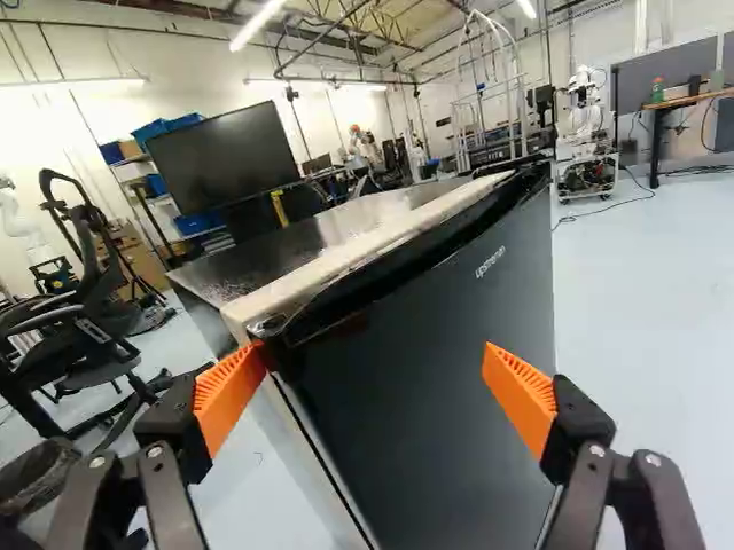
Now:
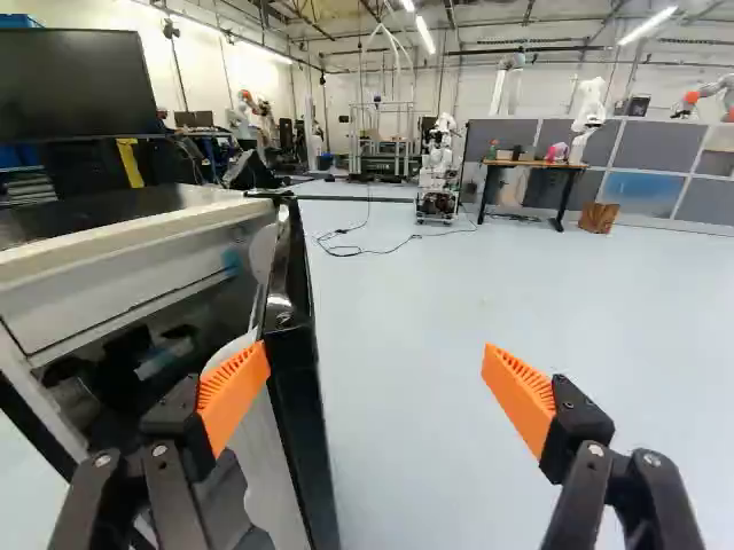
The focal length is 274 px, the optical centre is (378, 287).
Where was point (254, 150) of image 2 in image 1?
[367, 176]
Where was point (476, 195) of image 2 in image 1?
[638, 154]
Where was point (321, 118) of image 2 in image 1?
[419, 129]
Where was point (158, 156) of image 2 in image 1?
[298, 200]
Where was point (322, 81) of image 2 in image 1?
[416, 94]
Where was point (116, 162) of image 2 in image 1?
[271, 210]
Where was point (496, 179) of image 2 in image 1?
[667, 126]
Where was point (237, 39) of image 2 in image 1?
[341, 83]
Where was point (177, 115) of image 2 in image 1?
[303, 165]
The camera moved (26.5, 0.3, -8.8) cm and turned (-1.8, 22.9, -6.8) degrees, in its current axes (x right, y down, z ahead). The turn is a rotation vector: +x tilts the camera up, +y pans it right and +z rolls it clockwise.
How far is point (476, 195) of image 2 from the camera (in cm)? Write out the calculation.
In image 1: (638, 154)
Lens distortion: too large to triangulate
Estimated depth ≈ 378.2 cm
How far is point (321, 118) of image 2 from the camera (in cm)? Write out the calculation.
In image 1: (419, 129)
Lens distortion: small
Corrected for the turn = (419, 129) rotated by (1.8, -22.9, 6.8) degrees = (328, 116)
Shift in x = 328 - 321 = 7 px, too small to triangulate
Estimated depth ≈ 862.8 cm
